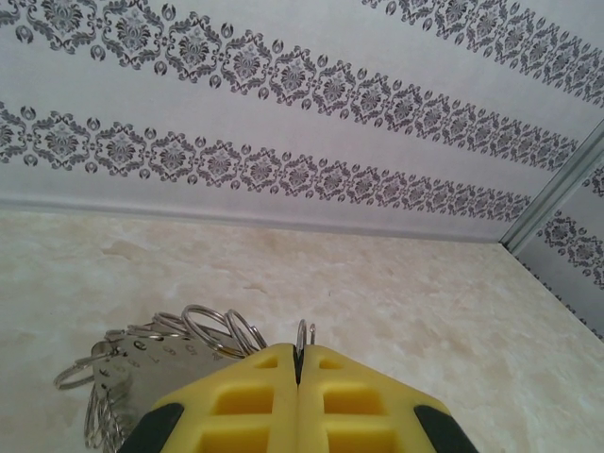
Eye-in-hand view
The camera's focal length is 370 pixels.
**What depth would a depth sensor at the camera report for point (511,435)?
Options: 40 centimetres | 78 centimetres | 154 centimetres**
40 centimetres

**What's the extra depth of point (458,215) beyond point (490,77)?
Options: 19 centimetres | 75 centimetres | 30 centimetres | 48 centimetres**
19 centimetres

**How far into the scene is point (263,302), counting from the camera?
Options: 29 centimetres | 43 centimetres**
43 centimetres

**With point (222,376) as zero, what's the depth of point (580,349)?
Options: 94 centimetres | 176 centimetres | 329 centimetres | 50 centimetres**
50 centimetres

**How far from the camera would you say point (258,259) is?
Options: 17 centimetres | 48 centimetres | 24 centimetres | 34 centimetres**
48 centimetres

